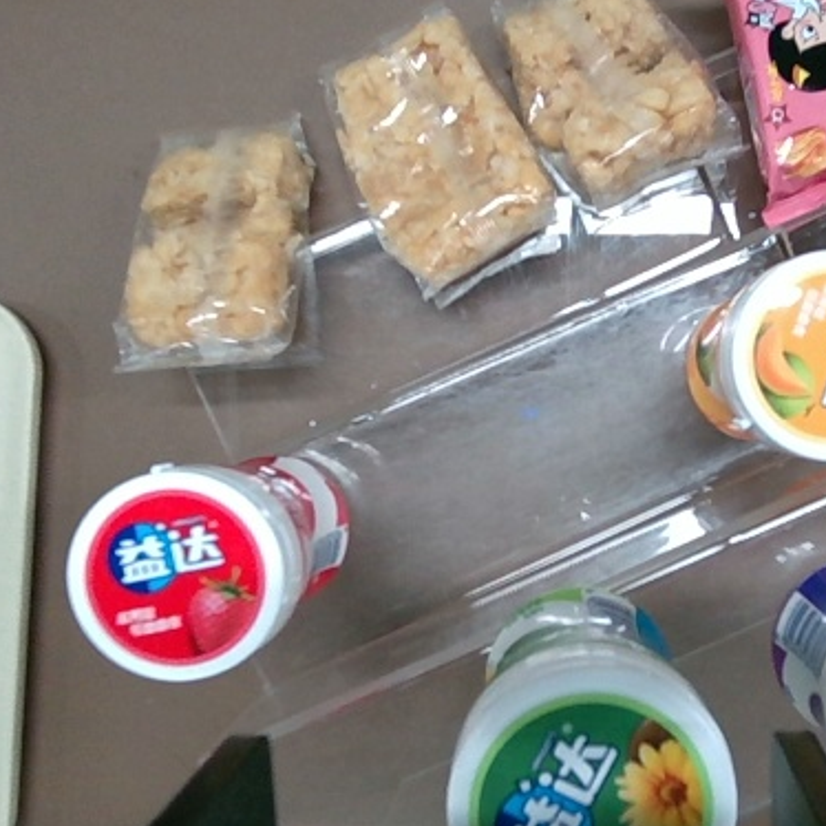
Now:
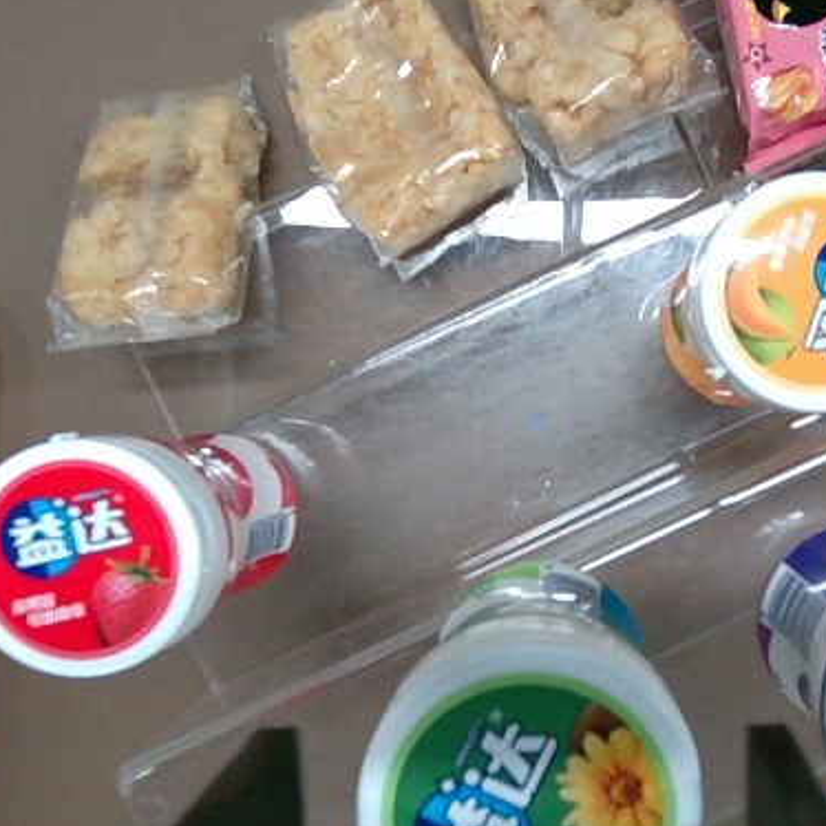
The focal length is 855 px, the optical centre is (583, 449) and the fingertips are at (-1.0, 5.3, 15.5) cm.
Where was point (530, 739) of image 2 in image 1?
[595, 749]
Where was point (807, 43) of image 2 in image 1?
[824, 105]
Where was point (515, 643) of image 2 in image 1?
[580, 668]
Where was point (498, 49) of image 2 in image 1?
[535, 98]
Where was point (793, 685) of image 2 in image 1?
[805, 702]
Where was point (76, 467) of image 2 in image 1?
[176, 496]
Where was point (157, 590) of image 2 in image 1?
[245, 606]
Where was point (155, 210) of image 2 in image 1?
[215, 243]
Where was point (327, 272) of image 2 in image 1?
[370, 300]
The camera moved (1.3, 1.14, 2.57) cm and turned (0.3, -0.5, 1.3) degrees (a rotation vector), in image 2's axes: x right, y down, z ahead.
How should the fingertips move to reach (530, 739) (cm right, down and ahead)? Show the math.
Match in image 1: (595, 749)
Lens distortion: small
With the camera's turn undone = (595, 749) rotated by (-0.3, 0.5, -1.3) degrees = (609, 754)
Disparity in x = 609 − 530 = 79 px
Pixels from centre = 609 − 583 = 26 px
Depth = (focal length × move right − pixels from centre × move ahead) ÷ disparity = (855 × 1.3 − 26 × 2.57) ÷ 79 = (1111.5 − 66.82) ÷ 79 = 1044.68 ÷ 79 = 13.2 cm
Right of the camera = (x − centre x) × depth ÷ focal length = (530 − 583) × 13.2 ÷ 855 = -0.8 cm
Down from the camera = (y − centre y) × depth ÷ focal length = (739 − 449) × 13.2 ÷ 855 = 4.5 cm
From the fingertips = (right, down, depth) − fingertips = (-0.8, 4.5, 13.2) − (-1.0, 5.3, 15.5) = (0.2, -0.8, -2.3) cm
Between the fingers? maybe
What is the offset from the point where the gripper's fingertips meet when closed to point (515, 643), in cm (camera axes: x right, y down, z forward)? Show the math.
Match in image 1: (580, 668)
Lens distortion: small
With the camera's turn undone = (580, 668) rotated by (-0.3, 0.5, -1.3) degrees = (592, 673)
Disparity in x = 592 − 515 = 77 px
Pixels from centre = 592 − 583 = 9 px
Depth = (focal length × move right − pixels from centre × move ahead) ÷ disparity = (855 × 1.3 − 9 × 2.57) ÷ 77 = (1111.5 − 23.13) ÷ 77 = 1088.37 ÷ 77 = 14.1 cm
Right of the camera = (x − centre x) × depth ÷ focal length = (515 − 583) × 14.1 ÷ 855 = -1.1 cm
Down from the camera = (y − centre y) × depth ÷ focal length = (643 − 449) × 14.1 ÷ 855 = 3.2 cm
From the fingertips = (right, down, depth) − fingertips = (-1.1, 3.2, 14.1) − (-1.0, 5.3, 15.5) = (-0.1, -2.1, -1.4) cm
Between the fingers? no
